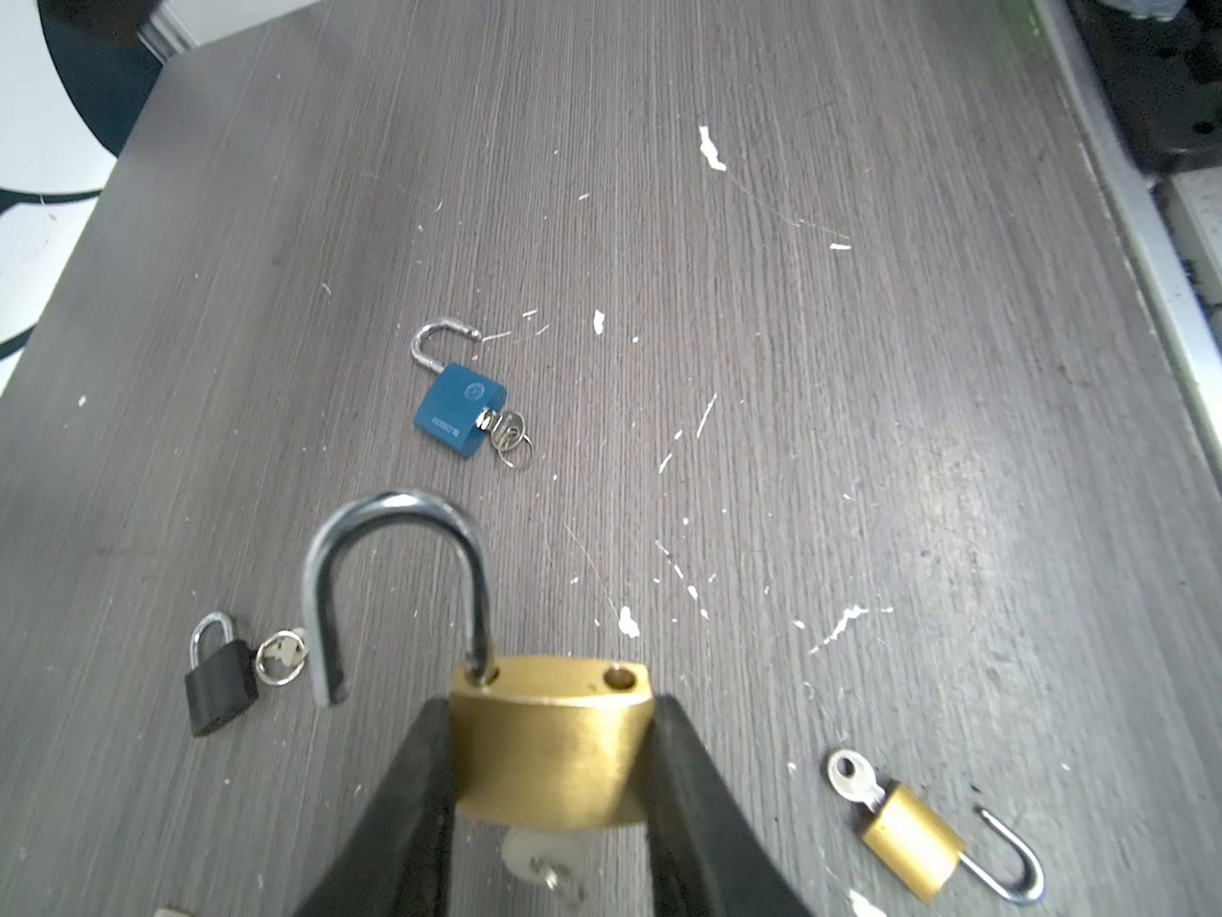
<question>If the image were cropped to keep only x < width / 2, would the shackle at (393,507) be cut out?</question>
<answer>No.</answer>
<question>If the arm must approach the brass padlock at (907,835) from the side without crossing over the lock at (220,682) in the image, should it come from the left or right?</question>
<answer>Right.</answer>
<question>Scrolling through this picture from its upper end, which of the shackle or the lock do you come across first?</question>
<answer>The shackle.</answer>
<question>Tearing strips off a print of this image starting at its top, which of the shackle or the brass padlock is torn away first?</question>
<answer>The shackle.</answer>
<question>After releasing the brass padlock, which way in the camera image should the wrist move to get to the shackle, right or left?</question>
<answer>Left.</answer>
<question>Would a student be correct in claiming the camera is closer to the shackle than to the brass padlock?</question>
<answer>Yes.</answer>
